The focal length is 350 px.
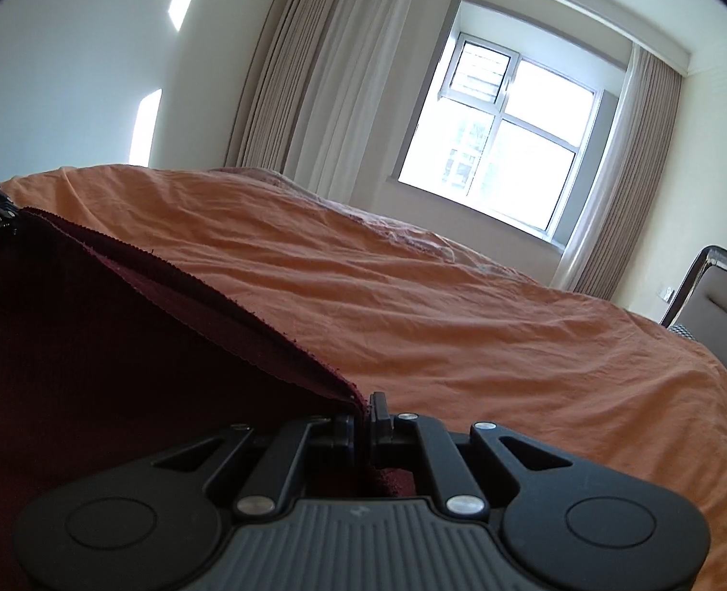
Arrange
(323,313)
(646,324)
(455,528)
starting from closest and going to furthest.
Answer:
(455,528)
(323,313)
(646,324)

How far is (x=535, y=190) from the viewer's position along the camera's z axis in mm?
2990

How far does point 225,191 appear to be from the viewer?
1.900 ft

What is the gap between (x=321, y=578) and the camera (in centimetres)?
3.8

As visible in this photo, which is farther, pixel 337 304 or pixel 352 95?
pixel 352 95

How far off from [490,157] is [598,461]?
3230mm

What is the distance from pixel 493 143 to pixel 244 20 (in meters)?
2.424

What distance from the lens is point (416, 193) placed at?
8.723 feet

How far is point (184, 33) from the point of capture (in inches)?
64.21

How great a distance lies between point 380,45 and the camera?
2216mm

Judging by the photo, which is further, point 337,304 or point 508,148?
point 508,148

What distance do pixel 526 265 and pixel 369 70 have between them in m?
1.940

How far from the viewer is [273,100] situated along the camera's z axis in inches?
99.22

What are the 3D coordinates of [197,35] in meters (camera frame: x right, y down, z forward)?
(-1.107, -1.787, 1.744)

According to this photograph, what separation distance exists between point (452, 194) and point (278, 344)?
9.922 ft

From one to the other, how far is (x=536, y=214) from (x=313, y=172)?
206.6 centimetres

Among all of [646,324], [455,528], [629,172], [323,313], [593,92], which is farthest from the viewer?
[593,92]

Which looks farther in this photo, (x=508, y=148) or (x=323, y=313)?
(x=508, y=148)

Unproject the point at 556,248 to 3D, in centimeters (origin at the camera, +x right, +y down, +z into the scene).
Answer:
(152.5, -39.2, 252.0)

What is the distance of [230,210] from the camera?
1.779ft

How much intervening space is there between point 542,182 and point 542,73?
113.0 centimetres

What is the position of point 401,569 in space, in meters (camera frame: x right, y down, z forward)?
(0.006, 0.039, 0.040)

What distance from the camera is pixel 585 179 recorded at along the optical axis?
2.656 meters
